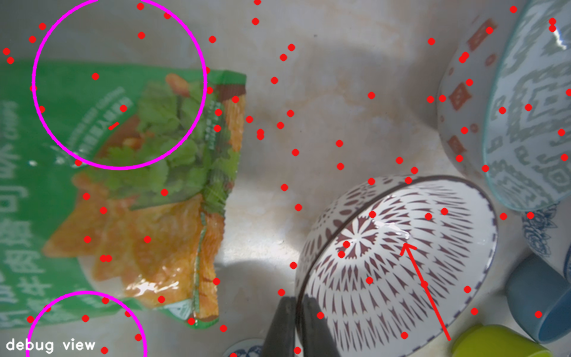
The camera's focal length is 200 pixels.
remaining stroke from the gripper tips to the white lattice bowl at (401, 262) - 1.5 inches
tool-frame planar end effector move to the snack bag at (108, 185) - left: 2.6 inches, up: 2.2 inches
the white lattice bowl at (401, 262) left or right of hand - right
